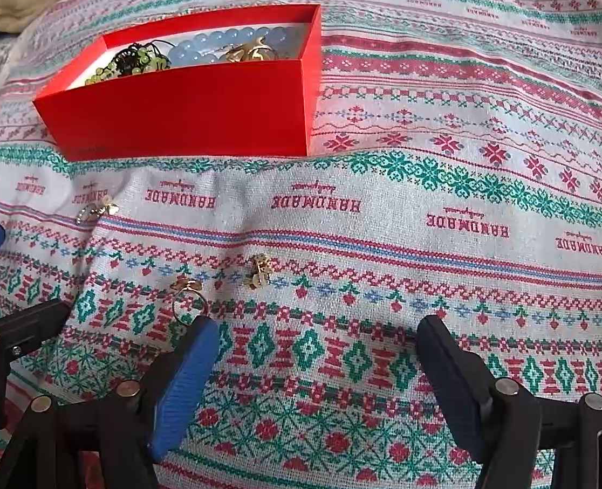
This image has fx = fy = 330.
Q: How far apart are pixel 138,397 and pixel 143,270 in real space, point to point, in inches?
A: 3.4 inches.
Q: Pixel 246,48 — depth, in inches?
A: 5.8 inches.
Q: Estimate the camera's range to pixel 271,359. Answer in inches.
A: 4.4 inches.
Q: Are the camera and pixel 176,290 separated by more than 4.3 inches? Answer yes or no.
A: Yes.
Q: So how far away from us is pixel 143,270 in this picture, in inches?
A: 5.7 inches.
